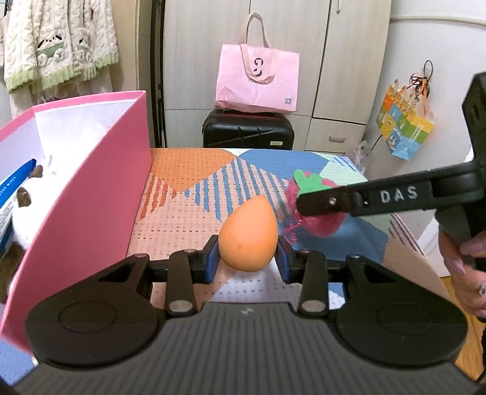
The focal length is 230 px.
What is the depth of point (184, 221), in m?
0.233
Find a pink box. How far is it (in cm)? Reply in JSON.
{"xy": [85, 233], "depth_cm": 11.2}
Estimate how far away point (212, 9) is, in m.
0.705
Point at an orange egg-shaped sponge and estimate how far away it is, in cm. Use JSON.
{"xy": [248, 235], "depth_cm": 12.4}
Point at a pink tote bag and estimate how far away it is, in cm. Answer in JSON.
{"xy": [257, 78], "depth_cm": 80.2}
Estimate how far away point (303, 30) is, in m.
0.785
